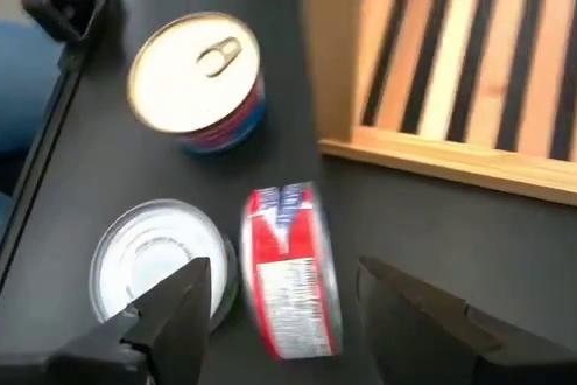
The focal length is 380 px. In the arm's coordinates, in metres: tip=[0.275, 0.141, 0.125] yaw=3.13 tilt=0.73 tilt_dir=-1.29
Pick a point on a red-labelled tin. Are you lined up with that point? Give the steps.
Red-labelled tin: pixel (293, 280)
Going straight down, the gripper lands at: (300, 293)
Offset right in the picture ≈ -0.002 m
Offset up in the picture ≈ 0.005 m
Picture right, in the arm's axes = (cos(yaw), sin(yaw)) = (cos(3.13), sin(3.13)) = (-1.000, 0.012)
Picture up, in the arm's axes = (-sin(yaw), cos(yaw)) = (-0.012, -1.000)
Move = offset right · picture right + offset up · picture up = -0.002 · (-1.000, 0.012) + 0.005 · (-0.012, -1.000) = (0.002, -0.005) m
New position = tip + move = (0.275, 0.141) + (0.002, -0.005) = (0.277, 0.136) m
Length of the move = √(0.002² + (-0.005)²) = 0.005 m
Lined up (within 0.02 m)? 0.005 < 0.02, so yes
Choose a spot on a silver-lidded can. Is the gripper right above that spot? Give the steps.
Silver-lidded can: pixel (160, 263)
Going straight down, the gripper lands at: (300, 293)
Offset right in the picture ≈ -0.085 m
Offset up in the picture ≈ 0.025 m
Picture right, in the arm's axes = (cos(yaw), sin(yaw)) = (cos(3.13), sin(3.13)) = (-1.000, 0.012)
Picture up, in the arm's axes = (-sin(yaw), cos(yaw)) = (-0.012, -1.000)
Move = offset right · picture right + offset up · picture up = -0.085 · (-1.000, 0.012) + 0.025 · (-0.012, -1.000) = (0.085, -0.026) m
New position = tip + move = (0.275, 0.141) + (0.085, -0.026) = (0.360, 0.115) m
Length of the move = √(0.085² + (-0.026)²) = 0.089 m
Lined up (within 0.02 m)? 0.089 ≥ 0.02, so no
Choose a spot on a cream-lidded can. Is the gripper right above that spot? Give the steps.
Cream-lidded can: pixel (202, 75)
Going straight down, the gripper lands at: (300, 293)
Offset right in the picture ≈ -0.058 m
Offset up in the picture ≈ 0.137 m
Picture right, in the arm's axes = (cos(yaw), sin(yaw)) = (cos(3.13), sin(3.13)) = (-1.000, 0.012)
Picture up, in the arm's axes = (-sin(yaw), cos(yaw)) = (-0.012, -1.000)
Move = offset right · picture right + offset up · picture up = -0.058 · (-1.000, 0.012) + 0.137 · (-0.012, -1.000) = (0.056, -0.138) m
New position = tip + move = (0.275, 0.141) + (0.056, -0.138) = (0.331, 0.003) m
Length of the move = √(0.056² + (-0.138)²) = 0.149 m
Lined up (within 0.02 m)? 0.149 ≥ 0.02, so no
